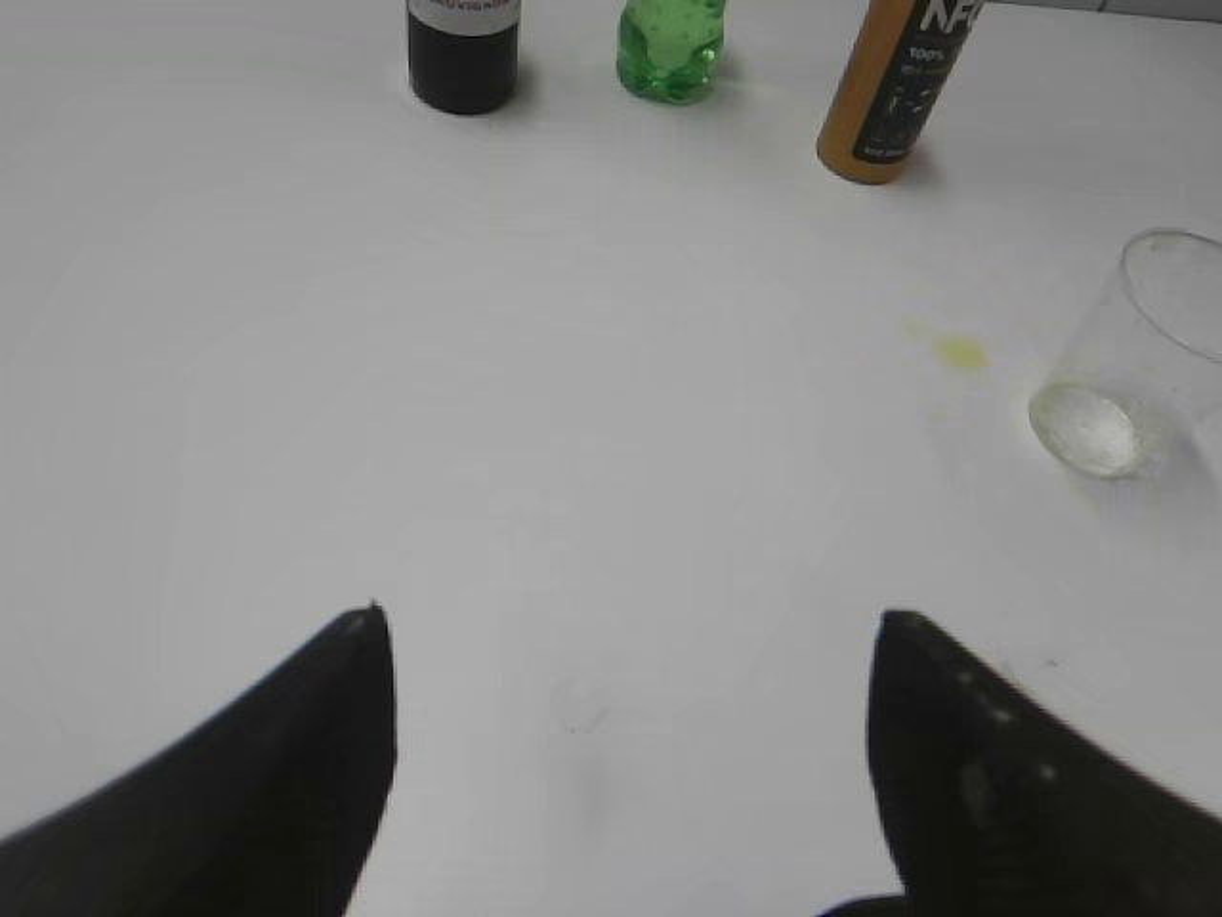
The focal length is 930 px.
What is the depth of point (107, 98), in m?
0.49
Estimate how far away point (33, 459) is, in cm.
35.7
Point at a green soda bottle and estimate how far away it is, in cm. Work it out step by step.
Location: (671, 48)
Opposite edges: (618, 47), (721, 54)
Span in the image = sqrt((721 - 618)^2 + (54 - 47)^2) = 103 px
Physical span: about 5.6 cm
Depth = focal length * physical span / span in the image = 930 * 5.6 / 103 = 50.6 cm
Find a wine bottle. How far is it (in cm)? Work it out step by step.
Location: (463, 52)
Opposite edges: (407, 58), (518, 58)
Span in the image = 518 - 407 = 111 px
Physical span: about 5.7 cm
Depth = focal length * physical span / span in the image = 930 * 5.7 / 111 = 47.8 cm
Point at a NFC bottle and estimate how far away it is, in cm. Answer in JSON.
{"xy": [898, 90], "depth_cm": 45.1}
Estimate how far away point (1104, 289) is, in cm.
37.2
